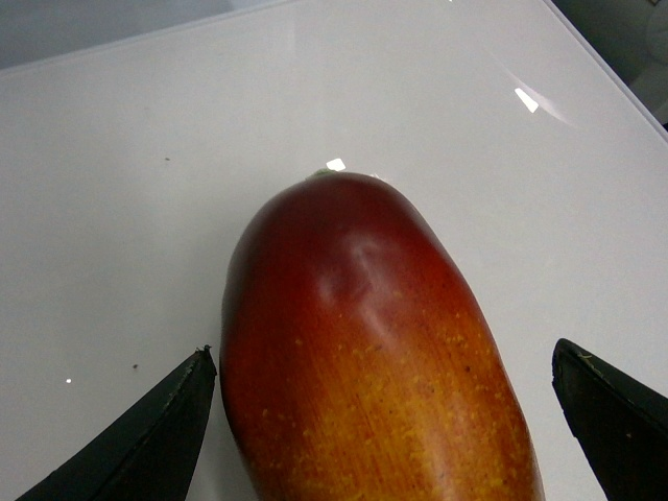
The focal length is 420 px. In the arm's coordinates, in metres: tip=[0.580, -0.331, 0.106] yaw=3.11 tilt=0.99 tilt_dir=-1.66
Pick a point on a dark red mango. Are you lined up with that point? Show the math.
Dark red mango: pixel (376, 356)
Where the gripper would land, going straight down: (381, 355)
Offset right in the image ≈ -0.005 m
Offset up in the image ≈ -0.006 m
Image right, in the arm's axes = (cos(yaw), sin(yaw)) = (cos(3.11), sin(3.11)) = (-1.000, 0.032)
Image up, in the arm's axes = (-sin(yaw), cos(yaw)) = (-0.032, -1.000)
Move = offset right × image right + offset up × image up = -0.005 × (-1.000, 0.032) + (-0.006) × (-0.032, -1.000) = (0.005, 0.006) m
New position = tip + move = (0.580, -0.331) + (0.005, 0.006) = (0.585, -0.325) m
Length of the move = √(0.005² + 0.006²) = 0.008 m
Lined up (within 0.02 m)? 0.008 < 0.02, so yes
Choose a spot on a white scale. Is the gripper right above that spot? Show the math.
White scale: pixel (126, 157)
Where the gripper would land, going straight down: (381, 355)
Offset right in the image ≈ -0.088 m
Offset up in the image ≈ 0.084 m
Image right, in the arm's axes = (cos(yaw), sin(yaw)) = (cos(3.11), sin(3.11)) = (-1.000, 0.032)
Image up, in the arm's axes = (-sin(yaw), cos(yaw)) = (-0.032, -1.000)
Move = offset right × image right + offset up × image up = -0.088 × (-1.000, 0.032) + 0.084 × (-0.032, -1.000) = (0.085, -0.087) m
New position = tip + move = (0.580, -0.331) + (0.085, -0.087) = (0.665, -0.418) m
Length of the move = √(0.085² + (-0.087)²) = 0.122 m
Lined up (within 0.02 m)? 0.122 ≥ 0.02, so no
